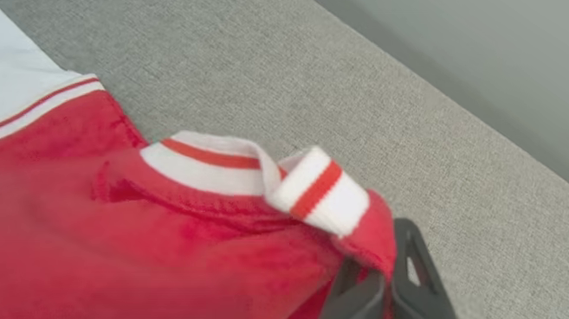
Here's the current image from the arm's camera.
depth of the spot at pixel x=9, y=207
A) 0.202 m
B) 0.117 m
A
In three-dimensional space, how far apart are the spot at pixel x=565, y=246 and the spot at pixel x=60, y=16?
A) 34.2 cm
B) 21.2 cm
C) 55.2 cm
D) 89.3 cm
A
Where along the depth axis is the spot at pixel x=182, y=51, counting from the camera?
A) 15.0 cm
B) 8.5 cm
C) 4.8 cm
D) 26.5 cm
D
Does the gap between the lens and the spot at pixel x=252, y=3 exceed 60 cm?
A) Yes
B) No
B
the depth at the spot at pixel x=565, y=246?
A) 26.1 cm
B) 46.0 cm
A
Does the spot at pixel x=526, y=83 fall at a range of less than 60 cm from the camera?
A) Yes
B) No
A
